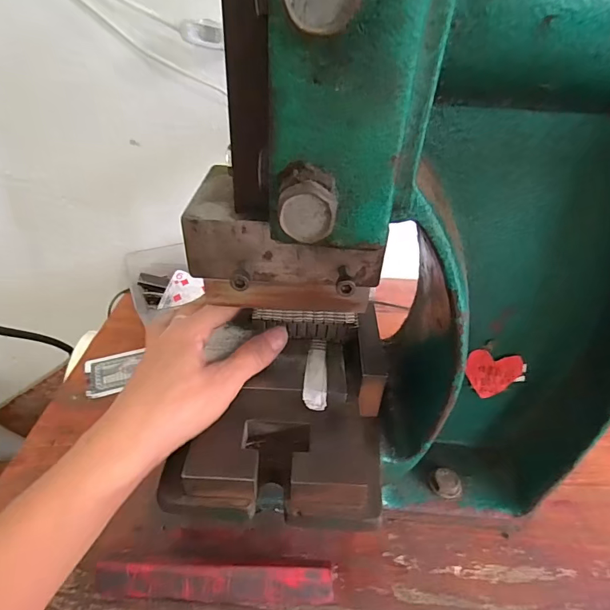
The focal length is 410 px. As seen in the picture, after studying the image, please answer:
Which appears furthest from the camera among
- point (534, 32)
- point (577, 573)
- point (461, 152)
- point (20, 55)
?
point (20, 55)

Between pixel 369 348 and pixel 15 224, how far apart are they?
0.540m

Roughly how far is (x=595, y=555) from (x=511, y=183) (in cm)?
27.8

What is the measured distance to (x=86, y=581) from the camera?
0.267 meters

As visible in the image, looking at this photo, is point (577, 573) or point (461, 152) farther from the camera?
point (577, 573)

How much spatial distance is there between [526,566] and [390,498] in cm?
10.3

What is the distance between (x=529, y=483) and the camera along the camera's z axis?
0.990 ft

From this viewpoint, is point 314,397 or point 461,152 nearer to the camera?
point 461,152

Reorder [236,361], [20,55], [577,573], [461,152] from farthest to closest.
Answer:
1. [20,55]
2. [577,573]
3. [236,361]
4. [461,152]

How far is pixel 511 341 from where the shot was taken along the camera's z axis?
278 millimetres

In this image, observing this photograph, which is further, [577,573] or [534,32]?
[577,573]

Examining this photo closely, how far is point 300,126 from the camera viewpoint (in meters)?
0.126

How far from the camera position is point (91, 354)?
1.452 ft

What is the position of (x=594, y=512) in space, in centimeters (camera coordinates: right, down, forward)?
(23.1, 16.6, 32.0)

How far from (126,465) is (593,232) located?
0.279 metres

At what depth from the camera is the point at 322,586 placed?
0.833ft

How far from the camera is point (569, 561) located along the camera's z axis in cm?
28.7

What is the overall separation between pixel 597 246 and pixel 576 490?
0.726 ft

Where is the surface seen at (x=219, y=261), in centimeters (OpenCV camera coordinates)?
(-4.4, -2.2, 21.4)

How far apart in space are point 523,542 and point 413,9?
0.342 meters

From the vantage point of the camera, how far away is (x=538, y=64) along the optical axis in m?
0.160

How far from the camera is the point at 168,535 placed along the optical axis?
29.3 cm

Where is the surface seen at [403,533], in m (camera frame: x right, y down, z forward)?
(0.074, 0.171, 0.298)
